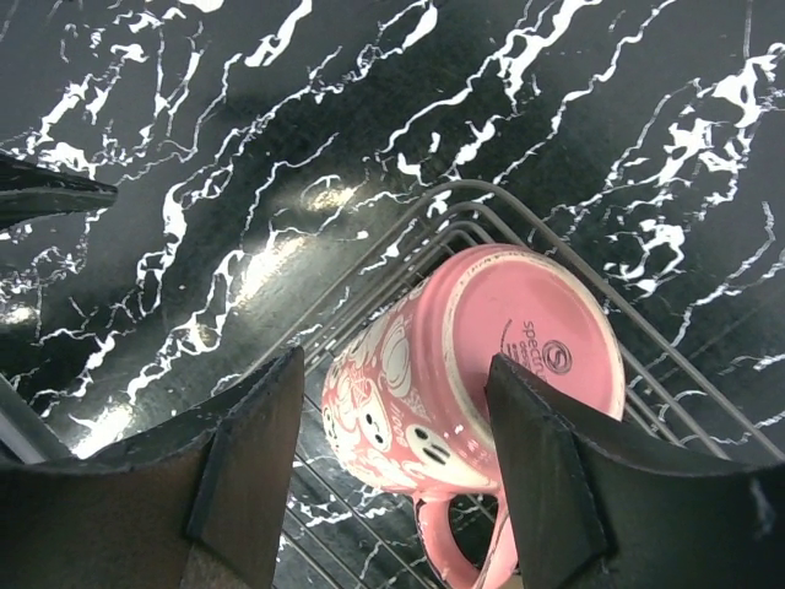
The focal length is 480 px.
**Question:** sideways move needed to align with the pink mug located at (405,408)?
**Answer:** Right 0.004 metres

**Question:** Give me the depth of the pink mug located at (405,408).
**Answer:** 0.154 metres

